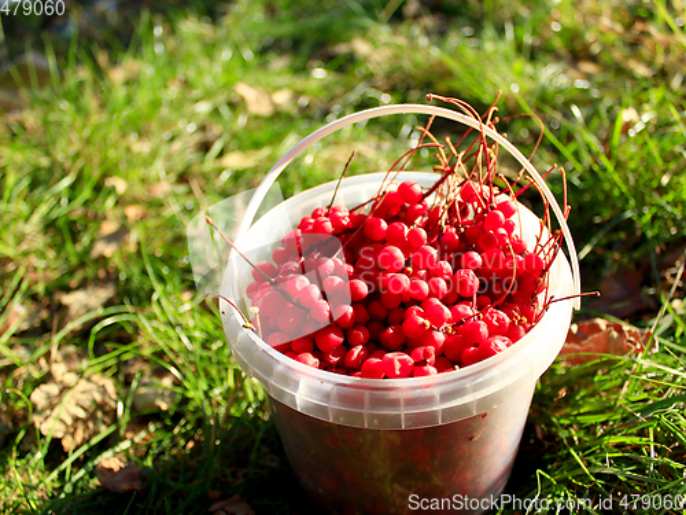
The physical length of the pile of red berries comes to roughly 0.112 m.
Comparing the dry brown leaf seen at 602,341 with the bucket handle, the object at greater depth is the dry brown leaf.
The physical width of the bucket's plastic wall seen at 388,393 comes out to 0.113 m.
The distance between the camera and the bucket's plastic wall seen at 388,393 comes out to 0.279 m.
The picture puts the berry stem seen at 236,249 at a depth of 0.300 m.
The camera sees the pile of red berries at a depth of 0.299 m.
